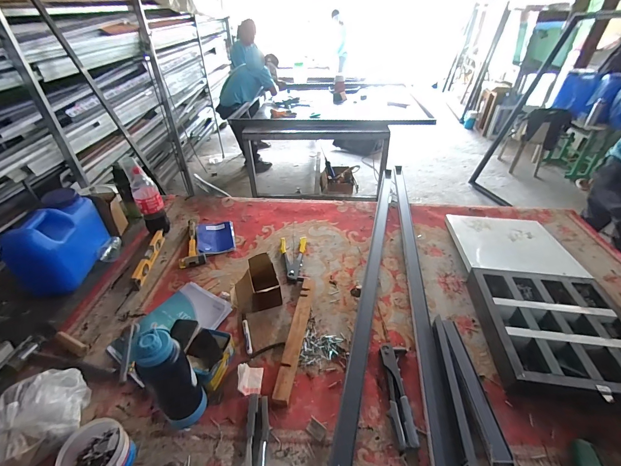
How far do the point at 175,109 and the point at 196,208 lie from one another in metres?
1.559

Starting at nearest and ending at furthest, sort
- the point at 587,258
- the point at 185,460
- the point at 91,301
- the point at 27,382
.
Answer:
the point at 185,460 → the point at 27,382 → the point at 91,301 → the point at 587,258

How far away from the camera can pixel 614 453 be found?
0.643m

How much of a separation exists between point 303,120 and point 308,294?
192.2 cm

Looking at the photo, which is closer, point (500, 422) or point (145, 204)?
point (500, 422)

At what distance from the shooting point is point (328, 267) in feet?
3.627

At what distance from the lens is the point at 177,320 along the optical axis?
89.4 cm

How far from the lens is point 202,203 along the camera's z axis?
145.2cm

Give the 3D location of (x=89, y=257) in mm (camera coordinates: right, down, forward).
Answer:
(-822, 92, 1094)

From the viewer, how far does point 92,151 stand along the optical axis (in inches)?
67.37

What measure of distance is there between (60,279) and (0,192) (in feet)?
3.426

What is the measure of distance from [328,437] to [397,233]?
812 mm

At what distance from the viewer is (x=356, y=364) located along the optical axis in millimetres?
793

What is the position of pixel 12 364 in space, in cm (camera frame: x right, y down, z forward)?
(-80.6, 35.4, 79.5)

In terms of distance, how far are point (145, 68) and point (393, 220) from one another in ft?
6.965

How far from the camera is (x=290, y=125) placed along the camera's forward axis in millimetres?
2532

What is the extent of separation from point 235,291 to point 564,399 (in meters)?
0.934

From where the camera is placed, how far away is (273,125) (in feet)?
8.138

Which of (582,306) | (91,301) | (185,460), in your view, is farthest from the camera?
(91,301)

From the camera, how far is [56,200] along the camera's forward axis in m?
1.035

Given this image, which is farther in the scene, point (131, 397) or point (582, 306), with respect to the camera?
point (582, 306)

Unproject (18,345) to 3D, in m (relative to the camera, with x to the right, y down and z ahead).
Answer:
(-0.829, 0.319, 0.836)

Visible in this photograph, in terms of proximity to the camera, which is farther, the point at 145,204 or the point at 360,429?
the point at 145,204
